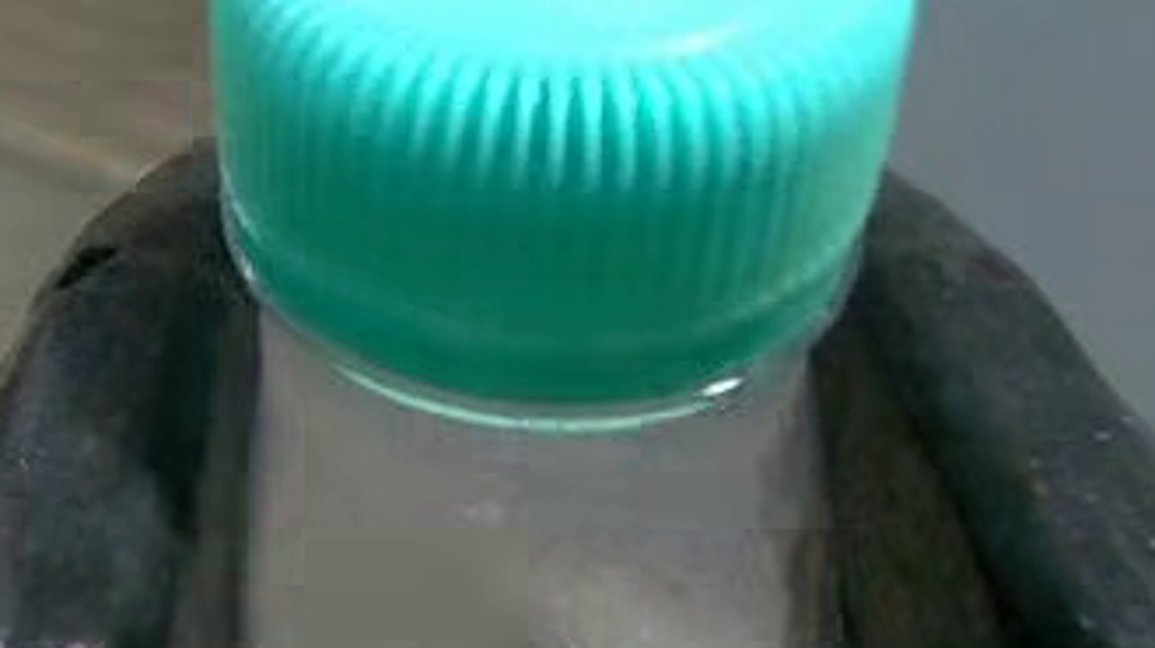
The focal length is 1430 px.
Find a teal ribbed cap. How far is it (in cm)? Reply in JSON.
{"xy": [561, 33], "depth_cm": 6.0}
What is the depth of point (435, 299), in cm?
6.3
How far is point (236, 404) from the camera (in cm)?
6.7
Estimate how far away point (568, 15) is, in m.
0.061
